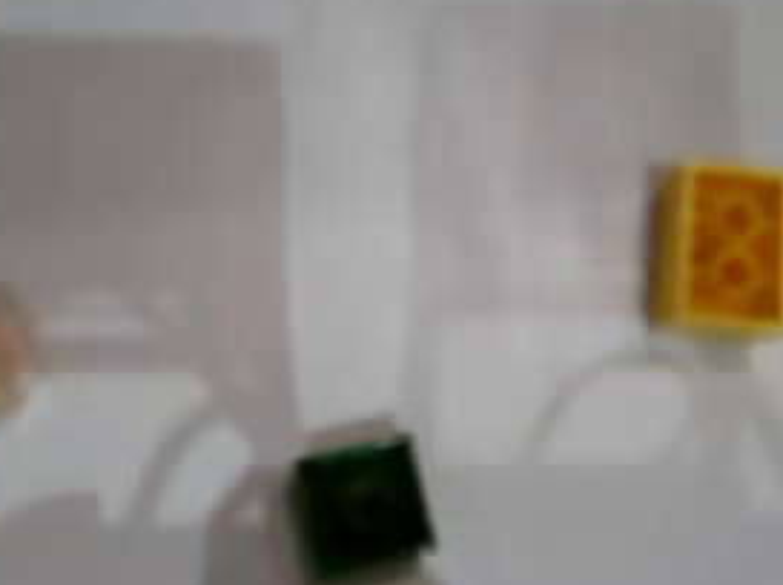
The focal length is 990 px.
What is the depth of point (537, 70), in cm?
17.4
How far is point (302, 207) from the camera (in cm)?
16.7
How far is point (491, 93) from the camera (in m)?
0.173
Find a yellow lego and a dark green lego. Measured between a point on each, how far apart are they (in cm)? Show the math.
Yellow lego: pixel (724, 213), depth ≈ 16.1 cm
Dark green lego: pixel (359, 506), depth ≈ 14.6 cm
Gap across the image ≈ 7.2 cm
Depth gap = 16.1 − 14.6 = 1.5 cm
Straight-line distance = √(gap across the image² + depth gap²) = √(7.2² + 1.5²) = 7.4 cm
